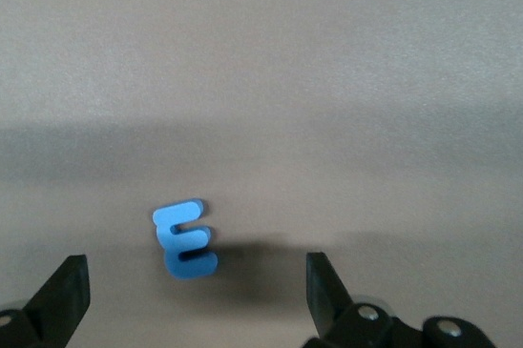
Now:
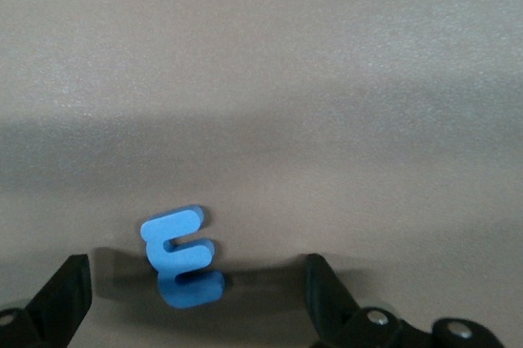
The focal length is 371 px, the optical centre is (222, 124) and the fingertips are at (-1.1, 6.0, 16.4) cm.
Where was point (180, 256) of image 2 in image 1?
[183, 238]
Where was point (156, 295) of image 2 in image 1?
[162, 268]
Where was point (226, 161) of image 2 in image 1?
[224, 165]
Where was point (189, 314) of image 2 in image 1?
[188, 285]
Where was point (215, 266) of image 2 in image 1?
[210, 247]
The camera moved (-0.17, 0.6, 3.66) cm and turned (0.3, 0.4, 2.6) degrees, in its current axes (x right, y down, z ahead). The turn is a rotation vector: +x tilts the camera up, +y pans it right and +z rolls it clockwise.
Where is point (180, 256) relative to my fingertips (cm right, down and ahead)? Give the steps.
In image 1: (183, 238)
Lens distortion: small
With the camera's turn undone = (183, 238) rotated by (-0.3, -0.4, -2.6) degrees = (186, 242)
Disparity in y = 242 - 256 = -14 px
Pixels from centre = 242 - 124 = 118 px
Depth = (focal length * move down - pixels from centre * move ahead) / disparity = (371 * 0.6 - 118 * 3.66) / (-14) = (222.6 - 431.88) / (-14) = -209.28 / (-14) = 14.9 cm
Right of the camera = (x - centre x) * depth / focal length = (180 - 222) * 14.9 / 371 = -1.7 cm
Down from the camera = (y - centre y) * depth / focal length = (256 - 124) * 14.9 / 371 = 5.3 cm
From the fingertips = (right, down, depth) - fingertips = (-1.7, 5.3, 14.9) - (-1.1, 6.0, 16.4) = (-0.6, -0.7, -1.5) cm
Is that point where the fingertips would close? yes
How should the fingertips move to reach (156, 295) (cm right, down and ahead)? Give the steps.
In image 1: (162, 268)
Lens distortion: small
With the camera's turn undone = (162, 268) rotated by (-0.3, -0.4, -2.6) degrees = (166, 273)
Disparity in y = 273 - 295 = -22 px
Pixels from centre = 273 - 124 = 149 px
Depth = (focal length * move down - pixels from centre * move ahead) / disparity = (371 * 0.6 - 149 * 3.66) / (-22) = (222.6 - 545.34) / (-22) = -322.74 / (-22) = 14.7 cm
Right of the camera = (x - centre x) * depth / focal length = (156 - 222) * 14.7 / 371 = -2.6 cm
Down from the camera = (y - centre y) * depth / focal length = (295 - 124) * 14.7 / 371 = 6.8 cm
From the fingertips = (right, down, depth) - fingertips = (-2.6, 6.8, 14.7) - (-1.1, 6.0, 16.4) = (-1.5, 0.8, -1.7) cm
Is that point where the fingertips would close? yes
